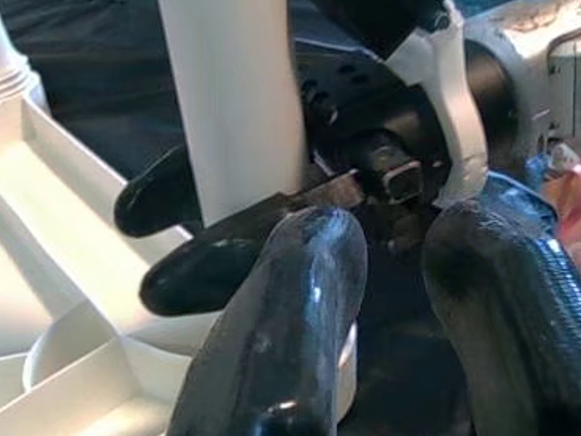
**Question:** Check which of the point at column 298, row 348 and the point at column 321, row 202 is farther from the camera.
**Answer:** The point at column 321, row 202, by depth.

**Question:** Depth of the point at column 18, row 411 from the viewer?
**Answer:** The camera is 21.8 cm from the point at column 18, row 411.

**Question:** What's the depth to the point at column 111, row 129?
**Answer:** 42.1 cm or so.

